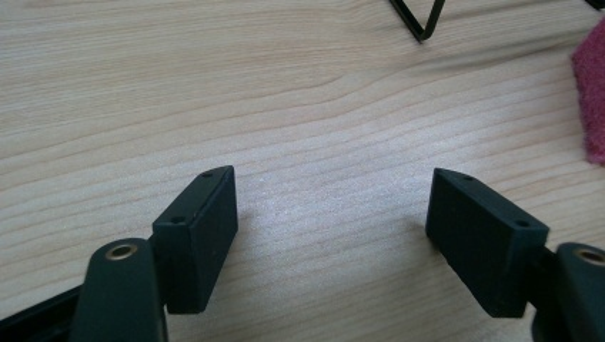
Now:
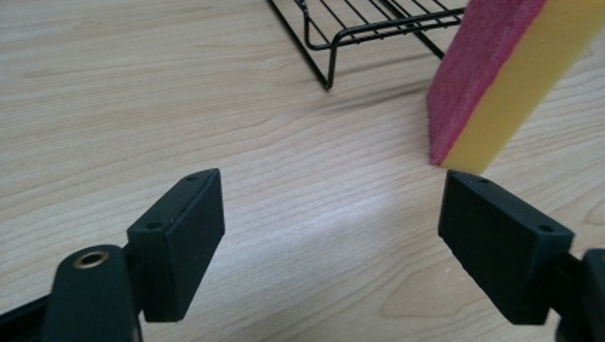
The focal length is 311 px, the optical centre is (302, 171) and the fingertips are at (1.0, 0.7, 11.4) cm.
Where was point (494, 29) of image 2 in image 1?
out of view
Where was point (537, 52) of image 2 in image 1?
out of view
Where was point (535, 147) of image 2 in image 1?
out of view
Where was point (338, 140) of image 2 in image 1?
[441, 115]
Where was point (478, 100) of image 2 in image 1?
out of view
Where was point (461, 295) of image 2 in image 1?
out of view
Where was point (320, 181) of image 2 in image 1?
[415, 176]
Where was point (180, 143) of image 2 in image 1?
[214, 105]
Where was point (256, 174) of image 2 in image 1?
[320, 158]
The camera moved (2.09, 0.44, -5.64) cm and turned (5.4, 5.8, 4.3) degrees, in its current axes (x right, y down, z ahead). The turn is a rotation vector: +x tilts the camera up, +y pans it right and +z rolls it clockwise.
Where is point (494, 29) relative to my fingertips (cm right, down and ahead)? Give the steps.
In image 1: out of view, so can't triangulate
Estimated depth ≈ 13.0 cm
Right of the camera = (x − centre x) × depth ÷ focal length = (494 − 302) × 13.0 ÷ 311 = 8.0 cm
Down from the camera = (y − centre y) × depth ÷ focal length = (29 − 171) × 13.0 ÷ 311 = -5.9 cm
From the fingertips = (right, down, depth) − fingertips = (8.0, -5.9, 13.0) − (1.0, 0.7, 11.4) = (7.0, -6.6, 1.6) cm
Between the fingers? no
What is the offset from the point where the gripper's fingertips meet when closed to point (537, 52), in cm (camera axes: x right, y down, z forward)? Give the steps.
In image 1: out of view, so can't triangulate
Estimated depth ≈ 12.0 cm
Right of the camera ≈ 9.2 cm
Down from the camera ≈ -4.7 cm
From the fingertips = (right, down, depth) − fingertips = (9.2, -4.7, 12.0) − (1.0, 0.7, 11.4) = (8.2, -5.4, 0.6) cm
Between the fingers? no
